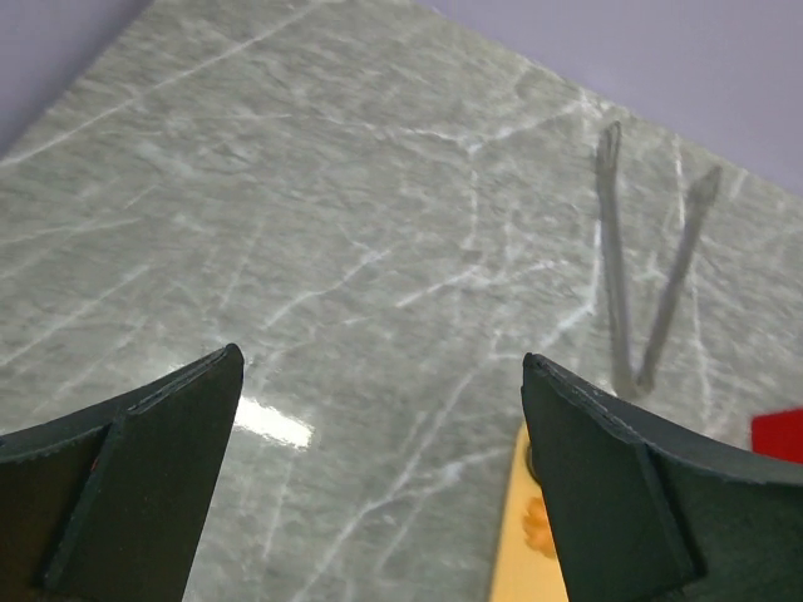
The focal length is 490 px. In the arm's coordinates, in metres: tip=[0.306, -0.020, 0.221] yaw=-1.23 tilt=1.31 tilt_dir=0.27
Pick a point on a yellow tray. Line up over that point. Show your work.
Yellow tray: at (528, 576)
Going straight down, the gripper lands at: (309, 450)
Error right in the image ≈ 0.155 m
Error up in the image ≈ -0.077 m
Image right, in the arm's axes = (cos(yaw), sin(yaw)) = (cos(-1.23), sin(-1.23)) = (0.334, -0.942)
Image up, in the arm's axes = (-sin(yaw), cos(yaw)) = (0.942, 0.334)
Move = error right × image right + error up × image up = 0.155 × (0.334, -0.942) + (-0.077) × (0.942, 0.334) = (-0.021, -0.172) m
Target = tip + move = (0.306, -0.020) + (-0.021, -0.172) = (0.285, -0.192) m
Distance to move = √((-0.021)² + (-0.172)²) = 0.173 m
Lined up before moving (within 0.02 m)? 0.173 ≥ 0.02, so no
